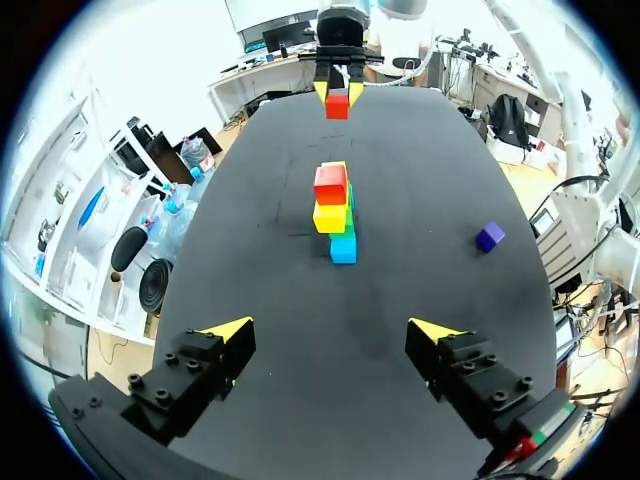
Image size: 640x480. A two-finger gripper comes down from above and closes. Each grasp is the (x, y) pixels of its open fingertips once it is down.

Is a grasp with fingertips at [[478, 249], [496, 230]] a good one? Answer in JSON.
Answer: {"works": true}

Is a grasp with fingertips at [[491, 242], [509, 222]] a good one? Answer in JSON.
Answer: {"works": false, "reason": "finger_hits_object"}

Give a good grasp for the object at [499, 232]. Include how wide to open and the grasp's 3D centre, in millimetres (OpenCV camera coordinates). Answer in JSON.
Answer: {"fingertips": [[480, 223], [497, 258]], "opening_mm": 63, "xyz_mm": [240, -6, 252]}

